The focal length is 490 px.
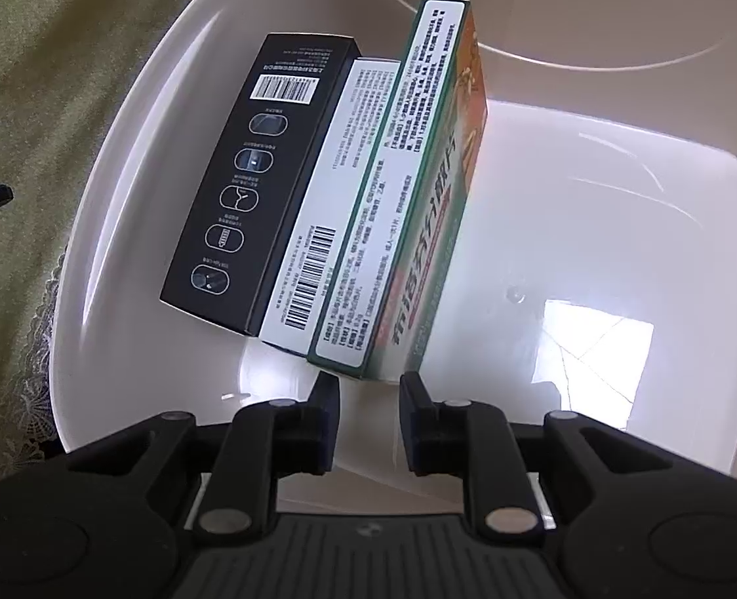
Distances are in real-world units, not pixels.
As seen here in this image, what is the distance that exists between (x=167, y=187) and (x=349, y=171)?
0.230 ft

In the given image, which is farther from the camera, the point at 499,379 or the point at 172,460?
the point at 499,379

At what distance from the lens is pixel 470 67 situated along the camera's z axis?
0.560 feet

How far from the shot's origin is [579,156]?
21.1 cm

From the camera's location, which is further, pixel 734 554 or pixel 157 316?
pixel 157 316

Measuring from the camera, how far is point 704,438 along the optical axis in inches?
6.92

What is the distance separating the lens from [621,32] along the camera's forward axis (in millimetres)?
160

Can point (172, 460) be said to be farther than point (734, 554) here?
Yes

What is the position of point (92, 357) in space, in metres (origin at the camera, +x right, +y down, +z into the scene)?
(-0.098, 0.022, 0.152)

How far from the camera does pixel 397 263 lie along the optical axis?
5.68 inches

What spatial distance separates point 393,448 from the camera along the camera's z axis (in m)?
0.209

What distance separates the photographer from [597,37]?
0.551ft

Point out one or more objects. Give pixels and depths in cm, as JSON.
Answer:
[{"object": "barcode", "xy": [309, 278], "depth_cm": 16.2}, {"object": "green box", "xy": [412, 196], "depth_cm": 14.6}, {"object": "black box", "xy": [254, 183], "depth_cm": 16.8}]

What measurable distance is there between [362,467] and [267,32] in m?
0.197

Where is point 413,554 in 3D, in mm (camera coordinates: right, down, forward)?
(5, 29, 50)

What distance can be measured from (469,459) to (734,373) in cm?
18.3

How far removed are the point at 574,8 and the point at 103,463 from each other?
213mm

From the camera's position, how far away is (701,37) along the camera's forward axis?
0.141 m
